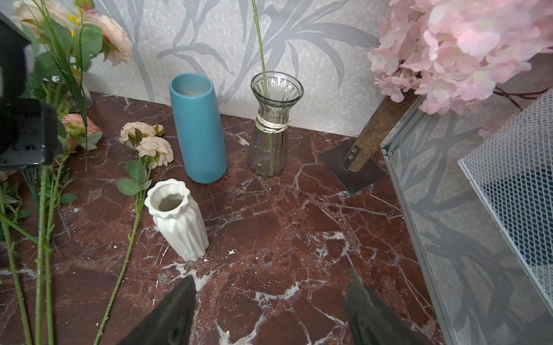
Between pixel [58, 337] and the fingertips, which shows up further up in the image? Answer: the fingertips
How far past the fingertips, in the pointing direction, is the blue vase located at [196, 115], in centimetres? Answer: 27.5
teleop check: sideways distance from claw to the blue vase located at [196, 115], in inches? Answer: left by 5.1
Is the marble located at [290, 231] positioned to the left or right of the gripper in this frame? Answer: right
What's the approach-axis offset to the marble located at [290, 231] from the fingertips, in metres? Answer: 0.271
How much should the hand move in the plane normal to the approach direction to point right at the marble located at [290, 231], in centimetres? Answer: right by 4.3; down by 21.3
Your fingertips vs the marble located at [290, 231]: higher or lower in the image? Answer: lower
